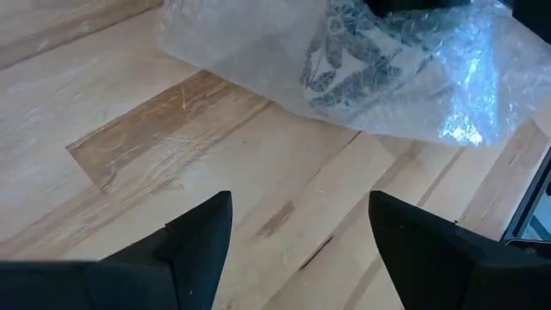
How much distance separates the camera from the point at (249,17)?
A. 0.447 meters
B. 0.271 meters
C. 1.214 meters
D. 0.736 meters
B
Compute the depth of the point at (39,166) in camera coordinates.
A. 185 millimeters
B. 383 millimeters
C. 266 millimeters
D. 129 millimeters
A
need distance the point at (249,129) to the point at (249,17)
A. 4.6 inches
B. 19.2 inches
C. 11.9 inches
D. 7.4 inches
A
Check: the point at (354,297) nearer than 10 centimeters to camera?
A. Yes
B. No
B
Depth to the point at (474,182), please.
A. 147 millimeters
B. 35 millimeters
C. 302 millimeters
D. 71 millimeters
C
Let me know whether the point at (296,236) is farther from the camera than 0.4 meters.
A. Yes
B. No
B
